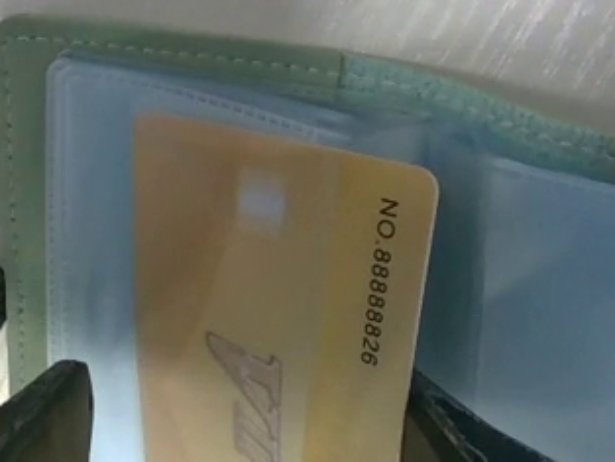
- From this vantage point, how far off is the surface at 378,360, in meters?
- Around 0.127 meters.
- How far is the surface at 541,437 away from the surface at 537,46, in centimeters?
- My estimate is 6.2 centimeters.
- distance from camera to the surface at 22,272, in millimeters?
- I'd say 156 millimeters.
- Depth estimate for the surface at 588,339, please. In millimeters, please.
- The surface at 588,339 sits about 133 millimeters away.
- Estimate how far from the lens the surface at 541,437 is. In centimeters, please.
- Looks like 14.0 centimeters.
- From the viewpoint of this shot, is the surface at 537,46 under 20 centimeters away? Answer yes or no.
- Yes.
